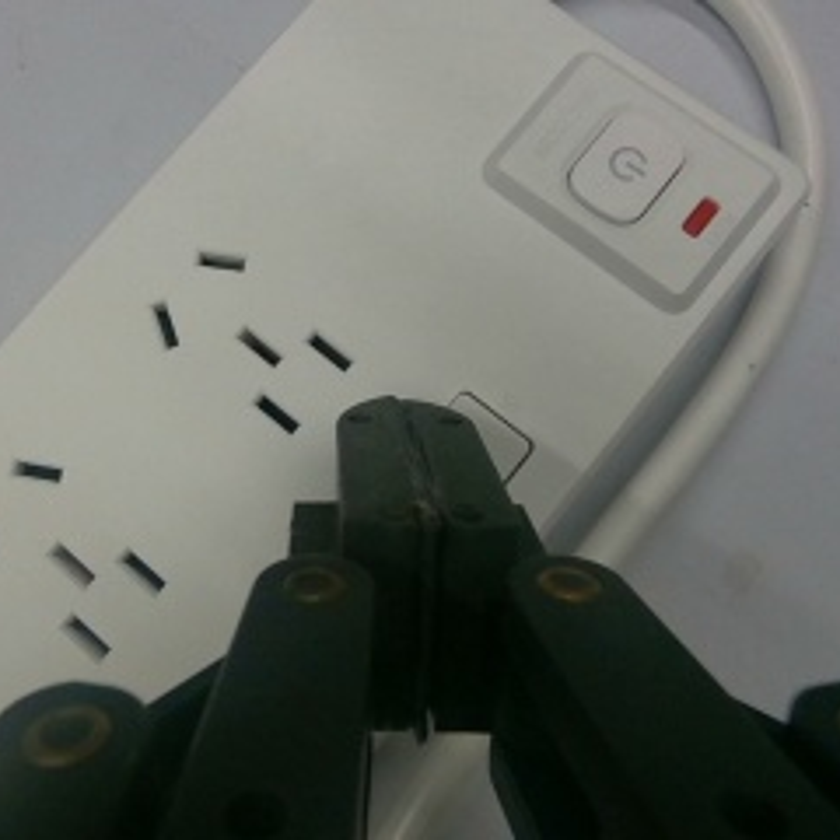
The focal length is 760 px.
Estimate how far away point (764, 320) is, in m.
0.132
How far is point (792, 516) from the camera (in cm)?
13.2
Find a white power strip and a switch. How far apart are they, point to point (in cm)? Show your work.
White power strip: pixel (460, 218), depth ≈ 12.2 cm
Switch: pixel (628, 166), depth ≈ 11.8 cm
Gap in the image plane ≈ 2.7 cm
Depth gap = 12.2 - 11.8 = 0.4 cm
Total distance = sqrt(gap in the image plane^2 + depth gap^2) = sqrt(2.7^2 + 0.4^2) = 2.7 cm
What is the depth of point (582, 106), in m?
0.122
